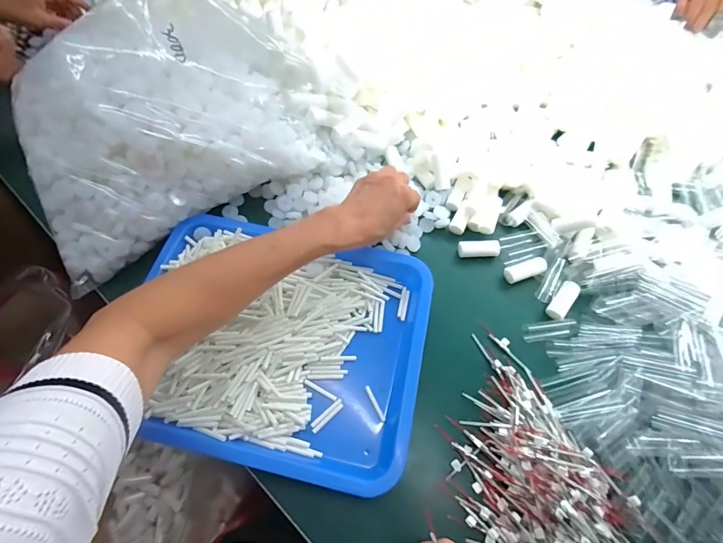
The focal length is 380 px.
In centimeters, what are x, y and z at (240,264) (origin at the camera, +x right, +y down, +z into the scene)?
(-10.9, -0.6, 34.2)

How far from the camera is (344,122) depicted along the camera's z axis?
1.721 ft

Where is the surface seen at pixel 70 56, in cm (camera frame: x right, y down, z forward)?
(-32.2, -23.7, 42.0)

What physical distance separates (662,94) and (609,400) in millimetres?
492

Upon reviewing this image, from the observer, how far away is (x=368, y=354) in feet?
1.44

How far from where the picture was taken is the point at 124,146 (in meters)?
0.43

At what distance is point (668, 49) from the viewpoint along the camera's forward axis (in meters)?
0.61

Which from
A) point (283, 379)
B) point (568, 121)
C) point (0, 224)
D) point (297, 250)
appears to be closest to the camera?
point (297, 250)

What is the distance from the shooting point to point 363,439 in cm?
39.7

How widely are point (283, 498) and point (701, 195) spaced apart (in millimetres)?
623

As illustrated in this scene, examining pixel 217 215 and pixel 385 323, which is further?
pixel 217 215

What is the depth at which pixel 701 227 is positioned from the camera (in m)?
0.49

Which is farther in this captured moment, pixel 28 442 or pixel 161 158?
pixel 161 158

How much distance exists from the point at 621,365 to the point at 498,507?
197mm

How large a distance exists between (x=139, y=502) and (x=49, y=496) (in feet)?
2.71

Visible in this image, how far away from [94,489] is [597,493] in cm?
41.2

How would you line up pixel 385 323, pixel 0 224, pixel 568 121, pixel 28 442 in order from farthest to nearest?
pixel 0 224 > pixel 568 121 > pixel 385 323 > pixel 28 442

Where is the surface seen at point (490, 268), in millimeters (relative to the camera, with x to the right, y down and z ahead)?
(171, -5, 503)

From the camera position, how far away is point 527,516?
0.36 meters

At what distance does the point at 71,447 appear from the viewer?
208 millimetres

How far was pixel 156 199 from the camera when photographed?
0.46m

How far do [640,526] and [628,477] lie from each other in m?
0.04

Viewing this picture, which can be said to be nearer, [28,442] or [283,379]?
[28,442]
